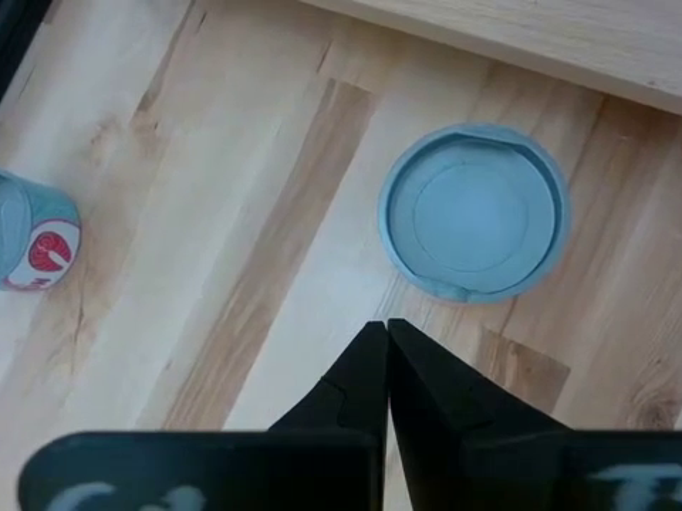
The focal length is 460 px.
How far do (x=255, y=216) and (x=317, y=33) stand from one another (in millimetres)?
104

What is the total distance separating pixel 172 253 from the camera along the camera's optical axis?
24.7 centimetres

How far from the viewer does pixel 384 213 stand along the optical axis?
0.552ft

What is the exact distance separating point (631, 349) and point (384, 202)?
12.5cm

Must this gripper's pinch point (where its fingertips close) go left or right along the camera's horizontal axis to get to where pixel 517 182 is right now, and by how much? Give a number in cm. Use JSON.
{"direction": "right", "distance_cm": 5.3}

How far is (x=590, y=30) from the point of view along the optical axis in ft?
0.570

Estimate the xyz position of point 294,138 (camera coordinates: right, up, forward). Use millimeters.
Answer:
(-24, 61, 241)

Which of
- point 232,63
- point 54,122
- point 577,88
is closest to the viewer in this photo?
point 577,88

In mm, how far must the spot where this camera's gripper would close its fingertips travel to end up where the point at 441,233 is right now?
71

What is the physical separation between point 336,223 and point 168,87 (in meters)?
0.129

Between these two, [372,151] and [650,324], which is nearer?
[650,324]

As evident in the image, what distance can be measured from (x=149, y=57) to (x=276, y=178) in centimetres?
11.2

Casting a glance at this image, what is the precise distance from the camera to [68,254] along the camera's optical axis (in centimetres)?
25.6

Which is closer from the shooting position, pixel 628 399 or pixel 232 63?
pixel 628 399

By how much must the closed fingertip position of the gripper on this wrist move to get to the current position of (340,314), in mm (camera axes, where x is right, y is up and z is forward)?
(-10, -8, 113)

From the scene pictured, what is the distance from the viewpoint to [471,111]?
0.732ft

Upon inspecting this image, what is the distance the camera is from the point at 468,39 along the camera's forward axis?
0.609 feet

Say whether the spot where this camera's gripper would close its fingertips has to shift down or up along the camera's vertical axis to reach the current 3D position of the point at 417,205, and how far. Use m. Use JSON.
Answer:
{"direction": "up", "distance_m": 0.039}

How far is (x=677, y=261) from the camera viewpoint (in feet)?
0.637

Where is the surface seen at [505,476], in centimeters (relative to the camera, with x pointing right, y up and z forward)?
(1.6, -2.2, 4.5)

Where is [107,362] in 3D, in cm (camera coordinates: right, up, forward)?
(-12.6, -5.8, 24.6)

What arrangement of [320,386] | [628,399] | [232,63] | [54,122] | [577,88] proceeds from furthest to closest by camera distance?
[54,122], [232,63], [577,88], [628,399], [320,386]

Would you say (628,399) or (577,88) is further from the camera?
(577,88)

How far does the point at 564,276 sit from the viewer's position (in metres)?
0.203

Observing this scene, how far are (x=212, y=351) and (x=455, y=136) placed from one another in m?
0.156

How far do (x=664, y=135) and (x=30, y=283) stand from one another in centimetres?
31.9

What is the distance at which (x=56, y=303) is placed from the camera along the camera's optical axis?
0.258 m
